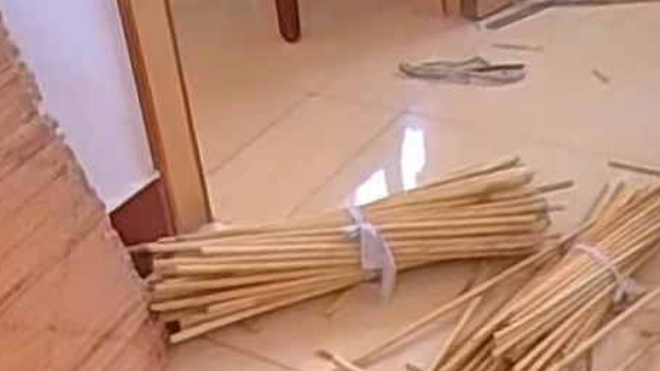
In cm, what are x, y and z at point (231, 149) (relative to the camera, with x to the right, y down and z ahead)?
(-17.7, -6.5, 184.2)

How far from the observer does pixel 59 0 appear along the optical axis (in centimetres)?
119.6

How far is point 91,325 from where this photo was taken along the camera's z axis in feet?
3.69

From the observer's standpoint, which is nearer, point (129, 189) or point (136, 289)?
point (136, 289)

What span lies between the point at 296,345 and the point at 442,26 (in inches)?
39.35

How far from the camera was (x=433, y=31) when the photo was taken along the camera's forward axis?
2026mm

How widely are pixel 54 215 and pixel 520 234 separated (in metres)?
0.58

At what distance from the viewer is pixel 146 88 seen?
1.36m

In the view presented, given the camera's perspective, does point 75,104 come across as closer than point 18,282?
No

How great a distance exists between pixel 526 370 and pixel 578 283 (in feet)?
0.49

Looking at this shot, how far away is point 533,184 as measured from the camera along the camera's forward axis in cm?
132.5

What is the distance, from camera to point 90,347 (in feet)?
3.67

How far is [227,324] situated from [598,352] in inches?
17.65

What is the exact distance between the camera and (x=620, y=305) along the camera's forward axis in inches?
46.31

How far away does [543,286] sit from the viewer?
1.15 metres

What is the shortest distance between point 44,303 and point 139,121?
0.33 m

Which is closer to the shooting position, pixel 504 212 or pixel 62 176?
pixel 62 176

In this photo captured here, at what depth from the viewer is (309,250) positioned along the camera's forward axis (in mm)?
1257

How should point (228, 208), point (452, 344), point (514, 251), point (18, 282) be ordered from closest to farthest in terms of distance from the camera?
point (18, 282), point (452, 344), point (514, 251), point (228, 208)

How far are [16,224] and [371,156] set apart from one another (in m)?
0.77

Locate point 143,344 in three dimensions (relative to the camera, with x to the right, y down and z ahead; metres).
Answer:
(-0.219, 0.187, 1.202)

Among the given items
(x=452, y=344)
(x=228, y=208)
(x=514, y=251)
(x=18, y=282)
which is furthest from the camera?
(x=228, y=208)

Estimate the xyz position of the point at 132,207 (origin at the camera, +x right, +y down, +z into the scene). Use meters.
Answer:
(-0.260, 0.029, 1.347)
